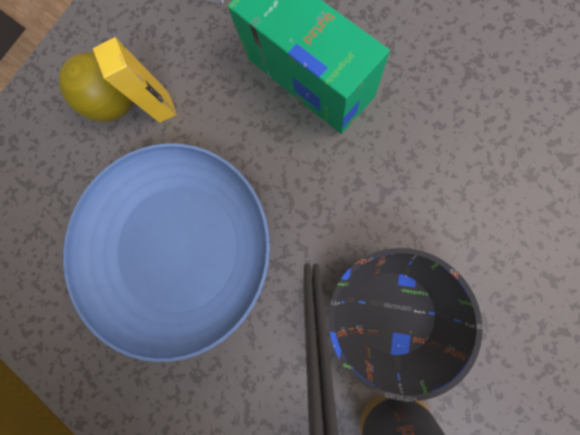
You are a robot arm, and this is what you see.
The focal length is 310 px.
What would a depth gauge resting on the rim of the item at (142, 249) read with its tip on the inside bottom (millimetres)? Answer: 25mm
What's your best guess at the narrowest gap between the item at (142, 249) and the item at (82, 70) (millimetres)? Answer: 41mm
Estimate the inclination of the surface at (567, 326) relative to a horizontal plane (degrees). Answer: 0°
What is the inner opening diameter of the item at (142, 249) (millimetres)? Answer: 188mm
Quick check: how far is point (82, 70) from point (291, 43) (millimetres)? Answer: 183mm
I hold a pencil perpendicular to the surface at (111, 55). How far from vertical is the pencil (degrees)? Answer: 0°
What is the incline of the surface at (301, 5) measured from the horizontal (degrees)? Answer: 0°
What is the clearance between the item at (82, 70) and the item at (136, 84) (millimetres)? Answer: 5mm
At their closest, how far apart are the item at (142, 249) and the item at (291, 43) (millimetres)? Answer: 92mm
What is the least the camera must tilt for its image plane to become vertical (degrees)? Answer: 81°
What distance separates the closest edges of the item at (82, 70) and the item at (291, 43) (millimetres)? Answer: 113mm
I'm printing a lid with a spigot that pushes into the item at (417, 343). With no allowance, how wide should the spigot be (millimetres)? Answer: 102mm
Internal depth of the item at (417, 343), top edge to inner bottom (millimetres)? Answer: 36mm
